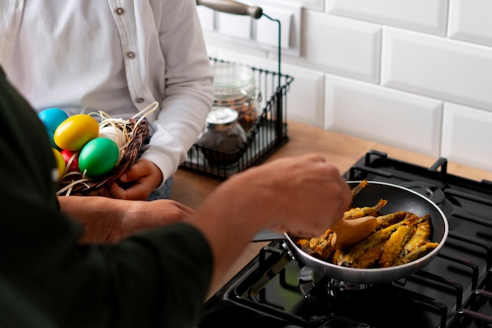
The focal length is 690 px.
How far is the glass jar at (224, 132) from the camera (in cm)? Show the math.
Edge pixels: (221, 106), (221, 165)
True size ≈ 11.9 cm
Apparent size = 165 - 106 = 59 px
Depth = focal length * true size / apparent size = 690 * 11.9 / 59 = 139.2 cm
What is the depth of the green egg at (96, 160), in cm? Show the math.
Edge pixels: (78, 157), (118, 157)
True size ≈ 6.2 cm
Apparent size = 118 - 78 = 40 px
Depth = focal length * true size / apparent size = 690 * 6.2 / 40 = 107.0 cm
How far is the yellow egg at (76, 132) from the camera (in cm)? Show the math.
Edge pixels: (54, 132), (98, 132)
True size ≈ 7.0 cm
Apparent size = 98 - 54 = 44 px
Depth = focal length * true size / apparent size = 690 * 7.0 / 44 = 109.8 cm
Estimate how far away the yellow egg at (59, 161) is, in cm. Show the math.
Edge pixels: (53, 148), (58, 179)
True size ≈ 4.9 cm
Apparent size = sqrt((58 - 53)^2 + (179 - 148)^2) = 31 px
Depth = focal length * true size / apparent size = 690 * 4.9 / 31 = 109.1 cm
